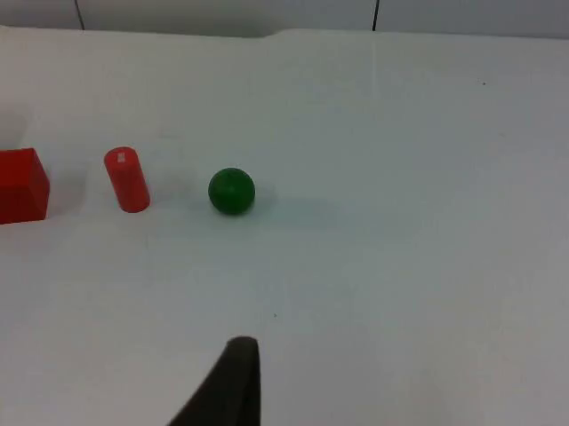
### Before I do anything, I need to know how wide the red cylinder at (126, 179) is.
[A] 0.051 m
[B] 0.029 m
[B] 0.029 m

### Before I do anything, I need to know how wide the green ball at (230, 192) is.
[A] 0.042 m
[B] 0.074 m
[A] 0.042 m

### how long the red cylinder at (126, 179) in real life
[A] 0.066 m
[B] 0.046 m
[A] 0.066 m

